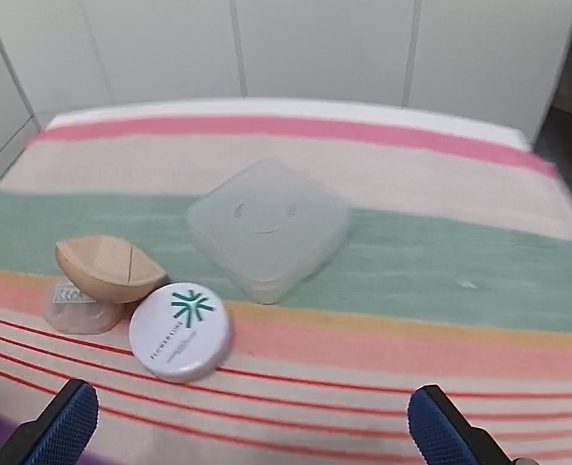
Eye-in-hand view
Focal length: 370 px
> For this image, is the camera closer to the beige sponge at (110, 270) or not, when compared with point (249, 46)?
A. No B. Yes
B
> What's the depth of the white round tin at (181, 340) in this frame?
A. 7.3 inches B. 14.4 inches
A
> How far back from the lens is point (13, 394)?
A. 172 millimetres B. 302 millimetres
A
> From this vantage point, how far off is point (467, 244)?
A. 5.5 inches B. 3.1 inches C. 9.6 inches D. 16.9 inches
C
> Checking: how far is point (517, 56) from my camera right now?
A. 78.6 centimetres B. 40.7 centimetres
A
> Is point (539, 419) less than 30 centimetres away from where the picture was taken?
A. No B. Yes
B
